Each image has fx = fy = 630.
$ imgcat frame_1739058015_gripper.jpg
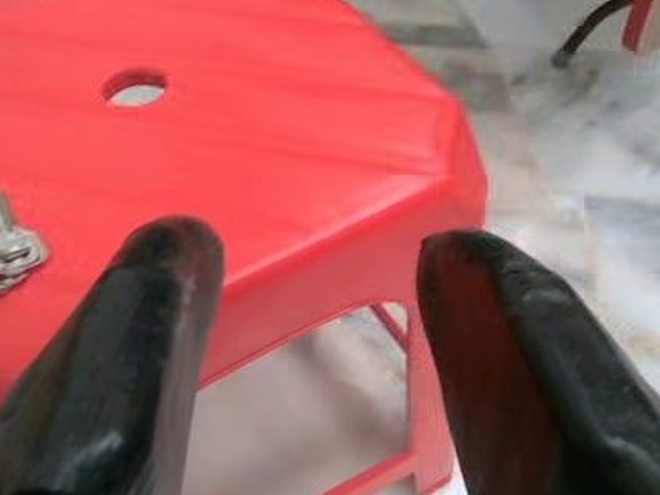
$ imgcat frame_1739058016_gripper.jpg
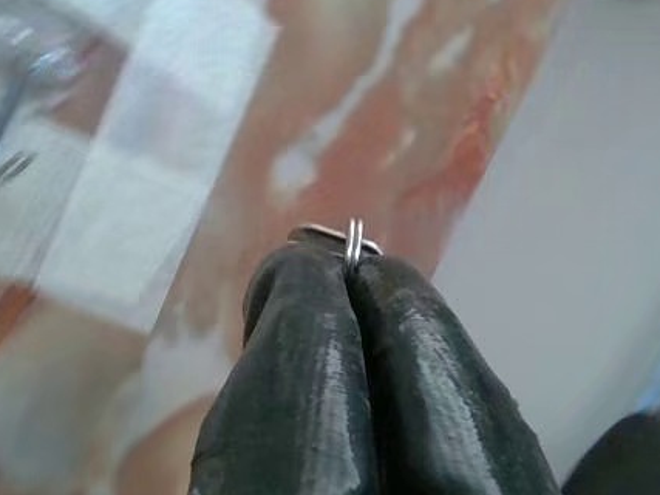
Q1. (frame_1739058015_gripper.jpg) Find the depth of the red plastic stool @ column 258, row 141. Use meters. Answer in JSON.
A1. {"estimate_m": 0.285}

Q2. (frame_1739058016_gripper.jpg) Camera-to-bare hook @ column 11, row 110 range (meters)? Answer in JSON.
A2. {"estimate_m": 0.109}

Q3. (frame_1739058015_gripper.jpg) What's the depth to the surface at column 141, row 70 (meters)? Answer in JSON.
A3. {"estimate_m": 0.317}

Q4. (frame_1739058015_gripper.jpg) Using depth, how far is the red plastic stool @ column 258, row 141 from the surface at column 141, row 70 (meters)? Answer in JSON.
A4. {"estimate_m": 0.085}

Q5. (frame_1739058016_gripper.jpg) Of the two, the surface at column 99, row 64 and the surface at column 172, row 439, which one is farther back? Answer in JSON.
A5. {"estimate": "surface at column 172, row 439"}

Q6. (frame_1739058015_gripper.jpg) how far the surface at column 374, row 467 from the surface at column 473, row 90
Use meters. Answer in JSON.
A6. {"estimate_m": 0.654}

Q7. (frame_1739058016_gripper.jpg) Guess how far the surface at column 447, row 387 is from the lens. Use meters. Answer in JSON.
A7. {"estimate_m": 0.062}

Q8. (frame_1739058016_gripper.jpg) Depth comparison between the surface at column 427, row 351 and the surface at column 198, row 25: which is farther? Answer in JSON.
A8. {"estimate": "surface at column 198, row 25"}

